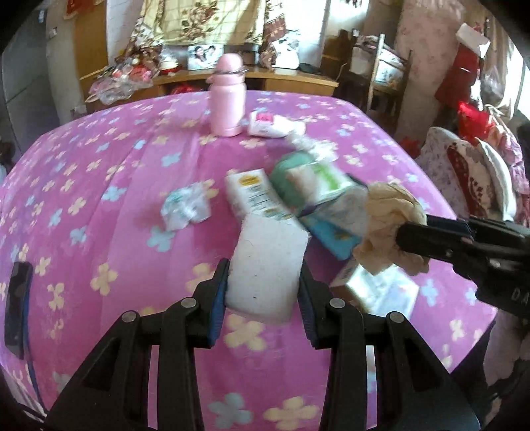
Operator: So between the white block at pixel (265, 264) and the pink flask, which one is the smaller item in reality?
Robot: the white block
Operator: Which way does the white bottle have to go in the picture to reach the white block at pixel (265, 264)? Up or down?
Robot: down
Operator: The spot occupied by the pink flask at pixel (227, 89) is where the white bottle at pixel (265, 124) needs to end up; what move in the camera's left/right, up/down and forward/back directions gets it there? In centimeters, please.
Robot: left 6.9 centimetres, up 5.4 centimetres, back 5.0 centimetres
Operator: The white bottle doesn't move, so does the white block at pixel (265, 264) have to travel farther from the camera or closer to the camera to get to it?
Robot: farther
